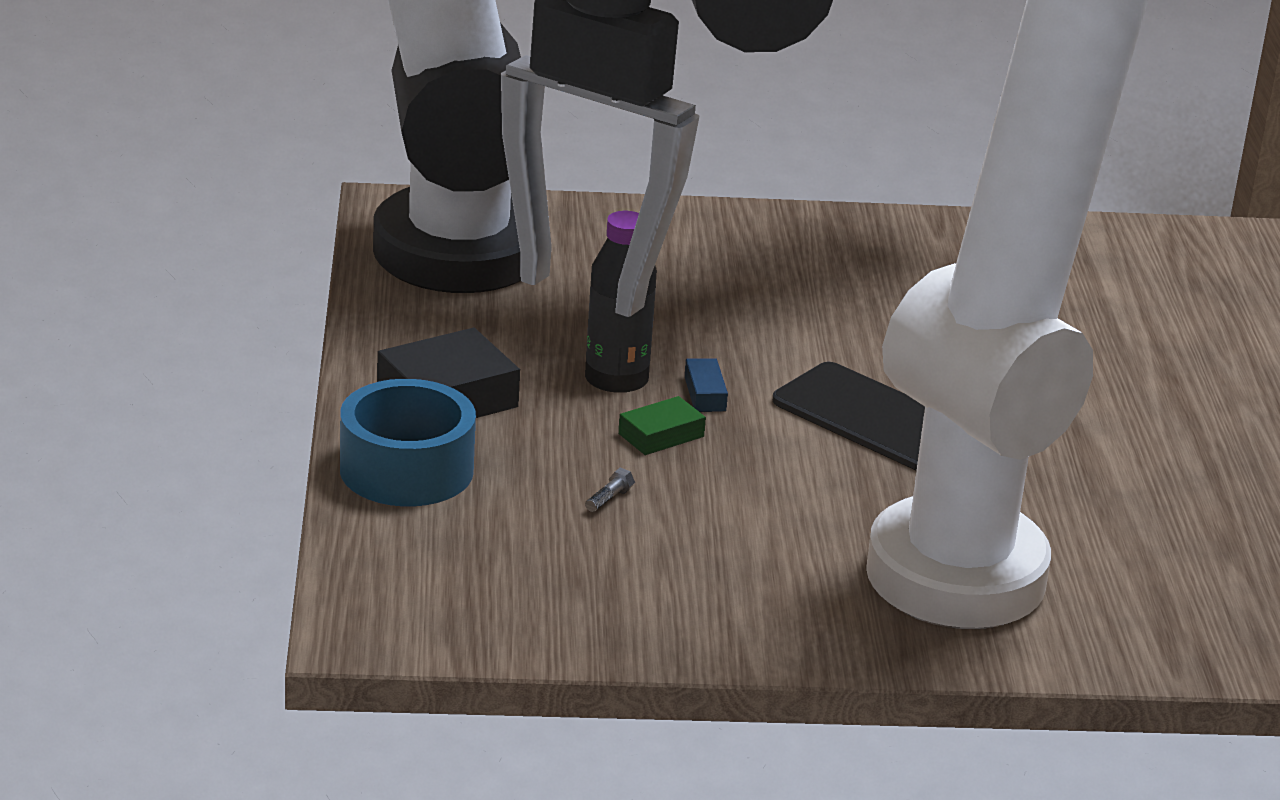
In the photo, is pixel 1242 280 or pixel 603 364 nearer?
pixel 603 364

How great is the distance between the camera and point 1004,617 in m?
1.901

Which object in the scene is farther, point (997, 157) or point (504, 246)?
point (504, 246)

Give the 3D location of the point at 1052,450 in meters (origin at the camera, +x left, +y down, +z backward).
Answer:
(-0.309, 0.038, -2.111)

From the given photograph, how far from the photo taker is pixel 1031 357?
5.921 feet

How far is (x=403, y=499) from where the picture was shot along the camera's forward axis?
1.986m

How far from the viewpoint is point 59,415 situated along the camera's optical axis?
3742mm

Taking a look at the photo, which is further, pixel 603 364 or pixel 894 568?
pixel 603 364

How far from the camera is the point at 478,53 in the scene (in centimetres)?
218.9

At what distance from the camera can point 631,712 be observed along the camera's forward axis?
1.839 meters

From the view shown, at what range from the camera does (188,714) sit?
10.524 ft

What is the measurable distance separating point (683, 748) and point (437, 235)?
1103 millimetres

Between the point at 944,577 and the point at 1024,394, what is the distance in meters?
0.150

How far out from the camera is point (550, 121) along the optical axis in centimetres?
462.0

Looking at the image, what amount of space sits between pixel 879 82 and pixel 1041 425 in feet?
9.999

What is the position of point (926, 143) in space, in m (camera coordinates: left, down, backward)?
(-0.471, -0.422, -4.639)

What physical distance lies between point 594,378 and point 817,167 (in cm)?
243.7
